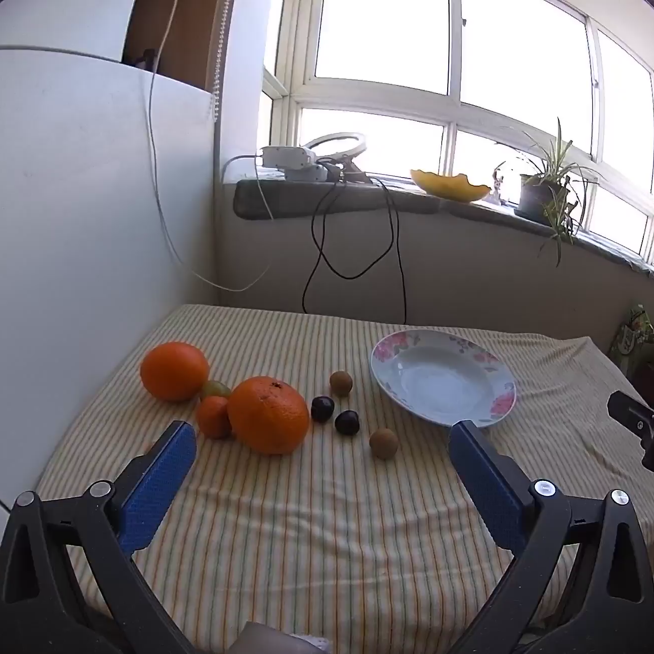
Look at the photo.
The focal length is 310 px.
(1) Because of the plate @ 447,380, which side of the frame is the safe lane, left or right?
A) left
B) right
Solution: A
(2) Moving sideways, through which edge could the plate @ 447,380 leave the frame after the shorter trip: left or right?
A) left
B) right
Solution: B
(3) Of the left or right border of the picture, which does the yellow dish @ 447,187 sit nearer to?
A) right
B) left
Solution: A
